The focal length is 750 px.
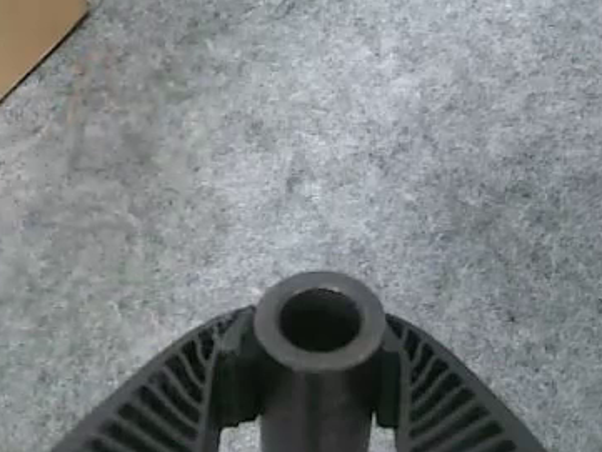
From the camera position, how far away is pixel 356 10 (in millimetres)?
262

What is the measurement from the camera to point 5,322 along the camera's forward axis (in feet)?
0.873

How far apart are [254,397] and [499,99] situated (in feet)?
0.486

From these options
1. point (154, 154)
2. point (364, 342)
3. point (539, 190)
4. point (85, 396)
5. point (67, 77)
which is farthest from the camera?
point (67, 77)

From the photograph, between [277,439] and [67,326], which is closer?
[277,439]

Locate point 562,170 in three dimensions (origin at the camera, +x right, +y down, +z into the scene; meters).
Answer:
(0.079, -0.017, 0.221)

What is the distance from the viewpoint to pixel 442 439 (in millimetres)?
99

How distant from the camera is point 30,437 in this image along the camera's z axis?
249 mm

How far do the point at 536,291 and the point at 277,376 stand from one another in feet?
0.398

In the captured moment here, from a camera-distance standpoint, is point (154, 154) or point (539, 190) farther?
point (154, 154)

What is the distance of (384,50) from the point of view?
0.254 meters

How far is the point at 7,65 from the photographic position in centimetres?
29.1

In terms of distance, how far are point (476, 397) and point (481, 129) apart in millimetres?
144

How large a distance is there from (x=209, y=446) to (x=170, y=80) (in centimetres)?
19.6

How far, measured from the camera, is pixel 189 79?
0.906 ft

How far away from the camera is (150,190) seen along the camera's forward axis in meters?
0.265

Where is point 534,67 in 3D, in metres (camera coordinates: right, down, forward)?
(0.075, -0.051, 0.235)

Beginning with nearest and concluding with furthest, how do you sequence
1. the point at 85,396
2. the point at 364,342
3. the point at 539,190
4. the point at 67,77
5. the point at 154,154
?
1. the point at 364,342
2. the point at 539,190
3. the point at 85,396
4. the point at 154,154
5. the point at 67,77

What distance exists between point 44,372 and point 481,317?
0.143m

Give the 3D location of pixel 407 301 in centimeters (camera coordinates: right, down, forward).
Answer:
(3.2, 2.3, 22.4)

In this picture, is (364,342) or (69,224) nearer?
(364,342)

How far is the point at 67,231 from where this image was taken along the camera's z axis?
0.889 ft

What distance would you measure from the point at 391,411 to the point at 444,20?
16.7 centimetres
